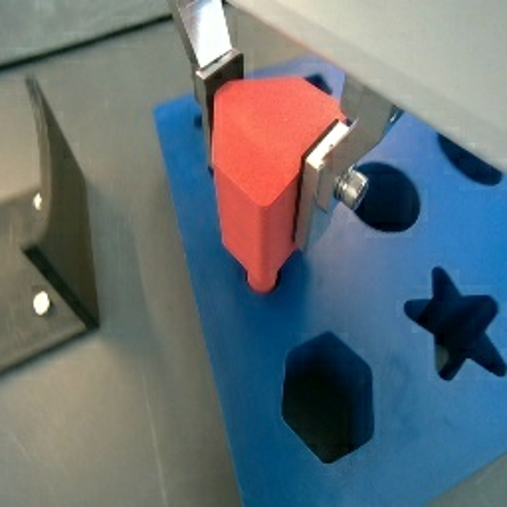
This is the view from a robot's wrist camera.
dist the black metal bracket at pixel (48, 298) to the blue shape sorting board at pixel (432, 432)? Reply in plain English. It comes to 22.5 cm.
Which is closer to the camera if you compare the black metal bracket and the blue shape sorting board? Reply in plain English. The blue shape sorting board, it seems.
